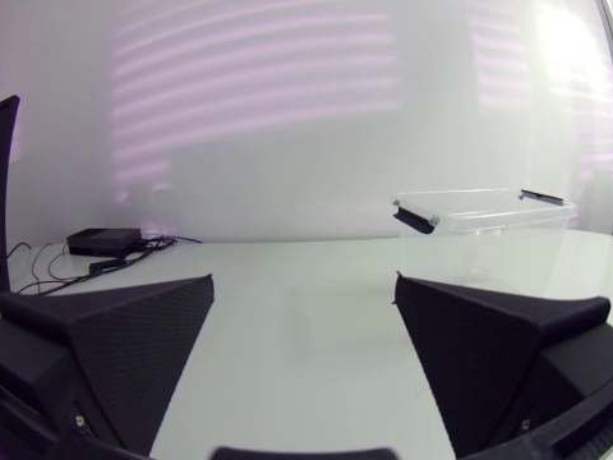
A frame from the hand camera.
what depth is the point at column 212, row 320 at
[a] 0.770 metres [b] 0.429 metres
b
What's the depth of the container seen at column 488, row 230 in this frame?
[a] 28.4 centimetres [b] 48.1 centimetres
a
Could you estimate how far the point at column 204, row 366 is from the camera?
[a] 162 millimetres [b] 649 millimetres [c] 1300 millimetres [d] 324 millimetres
d
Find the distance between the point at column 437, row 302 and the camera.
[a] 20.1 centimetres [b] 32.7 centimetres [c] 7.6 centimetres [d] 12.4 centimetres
c
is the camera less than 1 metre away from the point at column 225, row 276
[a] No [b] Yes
b
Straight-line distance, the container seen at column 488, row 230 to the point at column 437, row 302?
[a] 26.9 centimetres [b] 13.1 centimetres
a
